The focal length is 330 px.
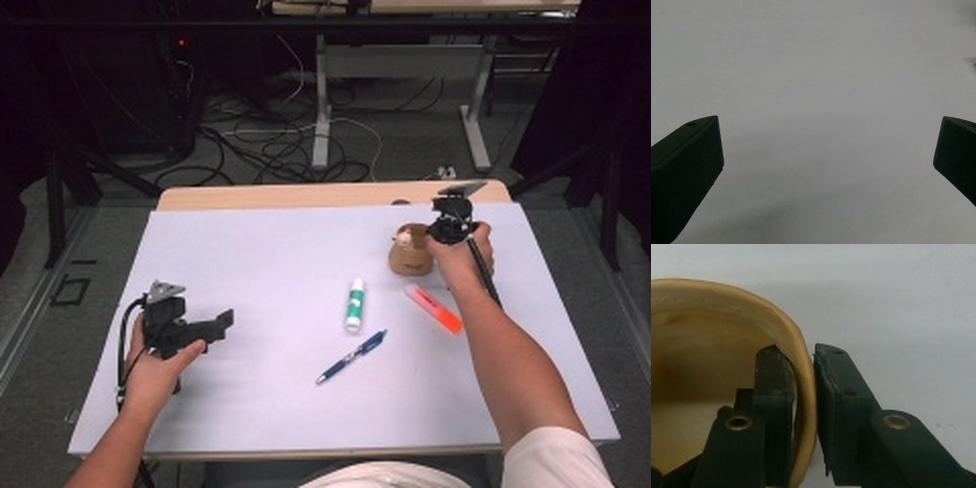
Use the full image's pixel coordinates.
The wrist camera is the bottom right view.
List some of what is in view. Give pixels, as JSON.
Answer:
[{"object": "cup", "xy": [671, 291]}]

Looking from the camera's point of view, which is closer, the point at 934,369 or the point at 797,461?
the point at 797,461

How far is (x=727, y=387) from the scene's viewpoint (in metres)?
0.145

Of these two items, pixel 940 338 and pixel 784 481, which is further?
pixel 940 338

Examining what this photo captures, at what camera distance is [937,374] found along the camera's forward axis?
0.157 metres

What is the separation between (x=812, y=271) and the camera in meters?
0.168

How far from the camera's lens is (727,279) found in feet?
0.553

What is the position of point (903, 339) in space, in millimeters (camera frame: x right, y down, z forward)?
(41, -13, 161)

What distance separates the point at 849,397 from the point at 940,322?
0.337 ft

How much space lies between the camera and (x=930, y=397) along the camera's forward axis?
15.5cm

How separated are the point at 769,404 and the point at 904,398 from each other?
9.4cm

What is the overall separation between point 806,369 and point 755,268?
0.099 meters

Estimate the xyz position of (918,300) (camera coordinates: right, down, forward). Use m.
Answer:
(0.050, -0.032, 0.164)

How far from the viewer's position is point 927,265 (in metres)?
0.168

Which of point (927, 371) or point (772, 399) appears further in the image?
point (927, 371)

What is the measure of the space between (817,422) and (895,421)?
0.87 inches

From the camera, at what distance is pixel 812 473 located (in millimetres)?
149

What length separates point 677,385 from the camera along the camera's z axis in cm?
14.1
